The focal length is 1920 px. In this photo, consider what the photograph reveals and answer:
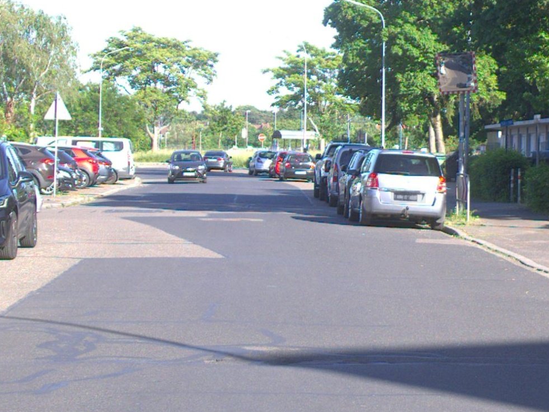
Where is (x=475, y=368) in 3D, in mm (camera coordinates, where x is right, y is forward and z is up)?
(1475, 14112, -1185)

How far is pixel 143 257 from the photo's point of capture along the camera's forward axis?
26.2 meters

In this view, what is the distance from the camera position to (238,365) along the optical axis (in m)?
14.2

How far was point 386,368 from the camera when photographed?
13840 millimetres

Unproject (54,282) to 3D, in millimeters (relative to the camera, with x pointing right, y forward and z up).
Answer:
(-2495, 21931, -859)

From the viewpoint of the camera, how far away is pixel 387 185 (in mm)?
38830

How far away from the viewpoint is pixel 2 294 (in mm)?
20204

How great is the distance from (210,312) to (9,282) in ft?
14.9

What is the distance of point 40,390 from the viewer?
1237cm

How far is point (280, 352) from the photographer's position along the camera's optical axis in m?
15.1

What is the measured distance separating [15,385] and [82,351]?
2.16 metres

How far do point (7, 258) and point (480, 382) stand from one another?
44.8ft

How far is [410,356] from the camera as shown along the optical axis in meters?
14.9

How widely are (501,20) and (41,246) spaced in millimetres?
21149

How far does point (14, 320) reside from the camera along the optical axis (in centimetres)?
1736

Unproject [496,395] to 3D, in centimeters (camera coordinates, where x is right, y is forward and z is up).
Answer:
(143, 1232, -121)
